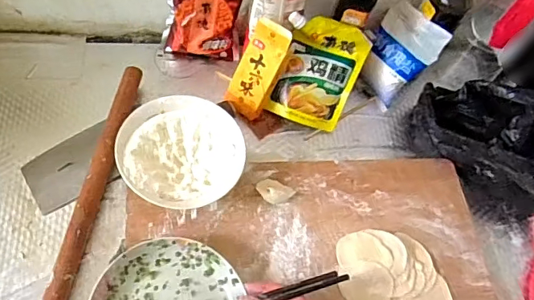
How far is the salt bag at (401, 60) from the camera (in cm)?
74.4
